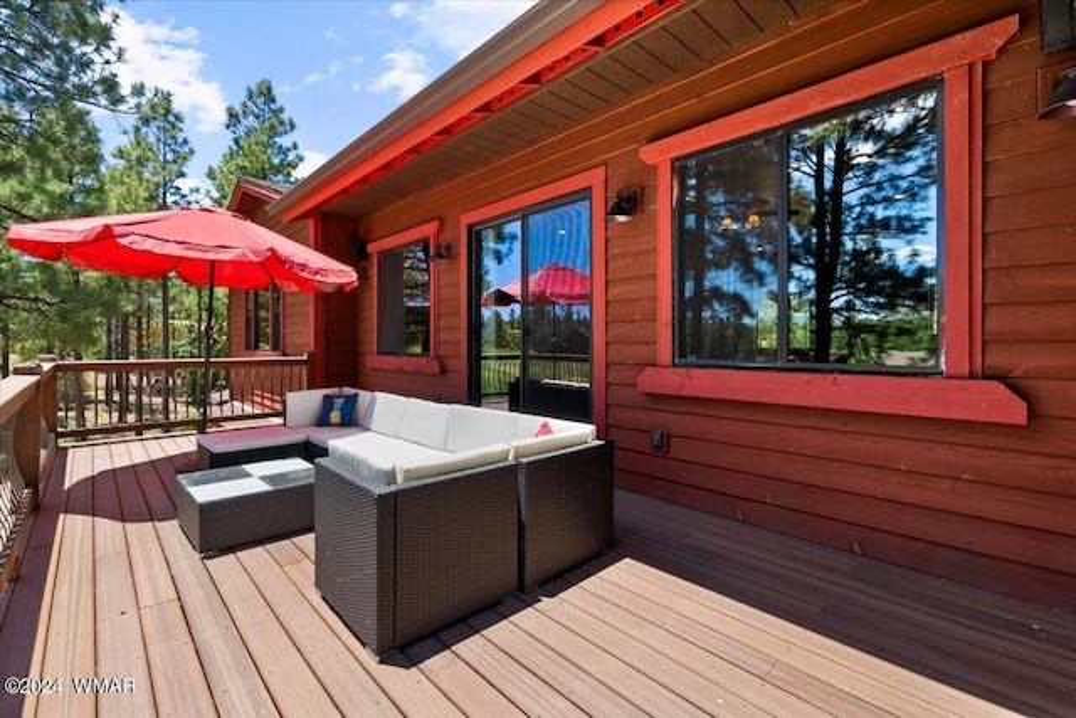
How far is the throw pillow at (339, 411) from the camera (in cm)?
439.5
